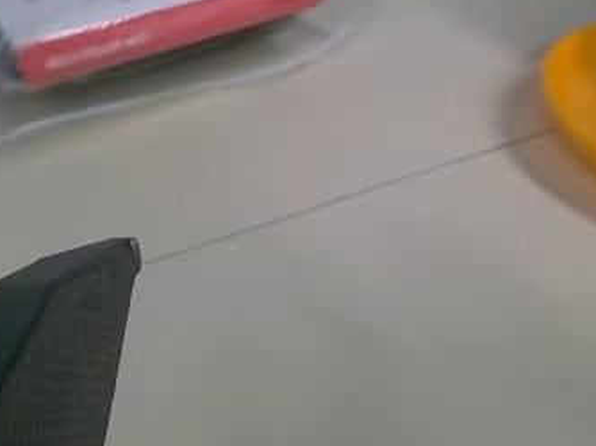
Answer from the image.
Range to pixel (x=509, y=132)? [centimetres] No need to be exact. Use a full sentence. -> Pixel (x=509, y=132) sits 33 cm from the camera.
Need depth of pixel (x=216, y=263) from the camera. [centimetres] No need to be exact. Use a full sentence. -> Pixel (x=216, y=263) sits 26 cm from the camera.
Out of pixel (x=507, y=70) and pixel (x=434, y=191), which is closer in? Use a full sentence. -> Between pixel (x=507, y=70) and pixel (x=434, y=191), the lens is nearest to pixel (x=434, y=191).
Tell me the distance between the camera and pixel (x=168, y=132). [centimetres] No need to be exact. Use a full sentence. -> From where the picture was taken, pixel (x=168, y=132) is about 34 cm away.
Distance of pixel (x=414, y=161) from the lens? [centimetres] No need to be exact. Use a full sentence. -> From the viewpoint of this photo, pixel (x=414, y=161) is 31 cm away.
Depth to pixel (x=49, y=172), please. [centimetres] No need to be exact. Use a full sentence. -> The z-distance from the camera to pixel (x=49, y=172) is 31 cm.
